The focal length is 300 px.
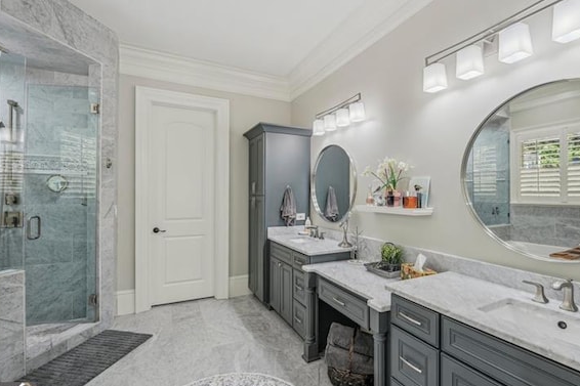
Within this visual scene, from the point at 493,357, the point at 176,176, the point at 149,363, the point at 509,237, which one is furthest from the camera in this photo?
the point at 176,176

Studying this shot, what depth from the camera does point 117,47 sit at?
3105 millimetres

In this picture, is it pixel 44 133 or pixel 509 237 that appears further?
pixel 44 133

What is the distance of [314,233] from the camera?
3.32 m

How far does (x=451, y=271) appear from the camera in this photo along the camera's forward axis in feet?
6.10

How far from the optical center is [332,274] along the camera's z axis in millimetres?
2151

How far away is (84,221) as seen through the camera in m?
3.06

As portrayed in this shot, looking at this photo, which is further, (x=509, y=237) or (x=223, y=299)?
(x=223, y=299)

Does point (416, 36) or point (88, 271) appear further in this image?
point (88, 271)

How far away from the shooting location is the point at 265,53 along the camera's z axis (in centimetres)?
339

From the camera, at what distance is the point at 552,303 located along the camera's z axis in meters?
1.35

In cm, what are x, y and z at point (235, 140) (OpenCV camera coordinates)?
(-71, -68, 393)

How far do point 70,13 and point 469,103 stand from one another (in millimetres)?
3200

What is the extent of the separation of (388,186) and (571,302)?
3.99 feet

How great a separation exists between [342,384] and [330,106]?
8.32 feet

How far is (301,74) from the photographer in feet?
12.2

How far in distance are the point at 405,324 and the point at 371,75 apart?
2.02 meters

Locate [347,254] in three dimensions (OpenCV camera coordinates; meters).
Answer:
(0.52, 0.55, 2.70)

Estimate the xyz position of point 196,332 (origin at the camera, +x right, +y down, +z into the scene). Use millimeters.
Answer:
(-892, 1333, 2959)

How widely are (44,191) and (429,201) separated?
3517 millimetres

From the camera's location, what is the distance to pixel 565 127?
54.4 inches

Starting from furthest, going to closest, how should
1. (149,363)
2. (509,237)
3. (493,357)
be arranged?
(149,363)
(509,237)
(493,357)

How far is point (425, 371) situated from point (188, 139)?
11.1 ft
